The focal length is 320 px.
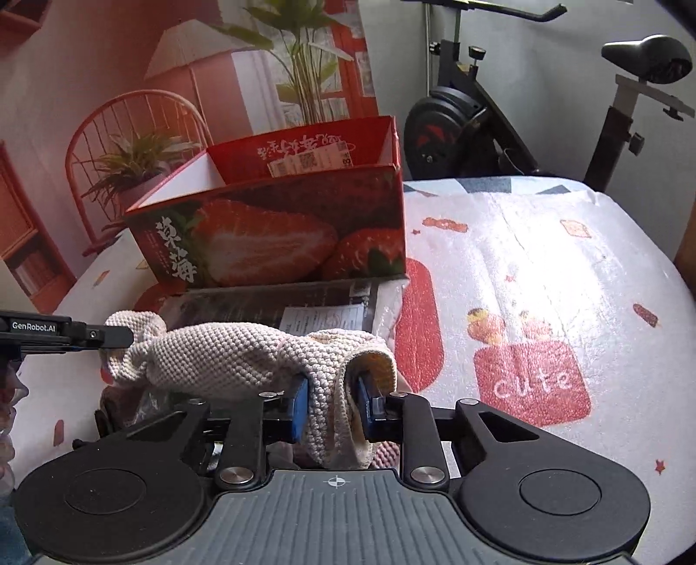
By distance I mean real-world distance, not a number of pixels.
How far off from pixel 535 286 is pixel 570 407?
14.0 cm

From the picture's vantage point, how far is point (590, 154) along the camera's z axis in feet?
2.30

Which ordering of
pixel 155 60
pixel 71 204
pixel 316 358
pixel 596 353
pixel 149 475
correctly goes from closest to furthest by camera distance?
pixel 149 475 → pixel 316 358 → pixel 596 353 → pixel 155 60 → pixel 71 204

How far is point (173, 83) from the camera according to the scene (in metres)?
0.60

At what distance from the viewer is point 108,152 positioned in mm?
620

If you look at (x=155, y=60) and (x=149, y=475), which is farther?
(x=155, y=60)

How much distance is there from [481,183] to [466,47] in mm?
831

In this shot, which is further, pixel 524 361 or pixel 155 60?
pixel 155 60

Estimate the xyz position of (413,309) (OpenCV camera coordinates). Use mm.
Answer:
(76, 5, 301)

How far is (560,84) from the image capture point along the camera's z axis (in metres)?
0.67

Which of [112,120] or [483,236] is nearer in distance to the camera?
[483,236]

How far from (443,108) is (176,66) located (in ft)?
2.73

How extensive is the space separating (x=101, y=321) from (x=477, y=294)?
49.2 centimetres

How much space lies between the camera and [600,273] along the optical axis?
10.91 inches

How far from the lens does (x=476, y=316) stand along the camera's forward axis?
0.28m

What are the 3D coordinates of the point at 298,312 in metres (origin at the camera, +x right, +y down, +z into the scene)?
(-0.030, 0.008, 0.285)

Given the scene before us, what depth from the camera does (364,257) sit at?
0.30 m

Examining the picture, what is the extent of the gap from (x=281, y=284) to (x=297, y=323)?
0.07m

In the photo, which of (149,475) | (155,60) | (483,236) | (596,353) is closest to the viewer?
(149,475)

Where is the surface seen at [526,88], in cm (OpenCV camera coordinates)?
(69.0, -76.5, 81.2)

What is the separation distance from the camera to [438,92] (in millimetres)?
887

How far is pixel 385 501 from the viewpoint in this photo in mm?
50

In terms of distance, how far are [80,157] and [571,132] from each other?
4.738 ft
